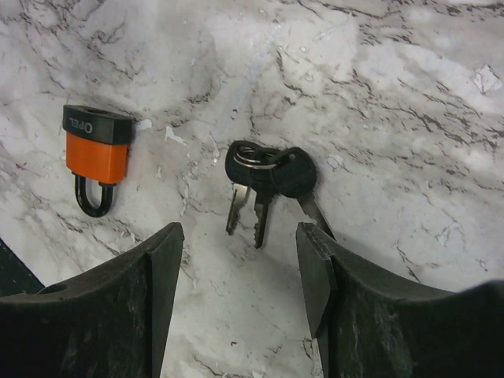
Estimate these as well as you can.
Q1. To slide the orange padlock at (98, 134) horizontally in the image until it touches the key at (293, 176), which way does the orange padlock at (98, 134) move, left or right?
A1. Right.

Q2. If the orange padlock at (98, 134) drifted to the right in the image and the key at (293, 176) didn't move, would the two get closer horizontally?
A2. Yes.

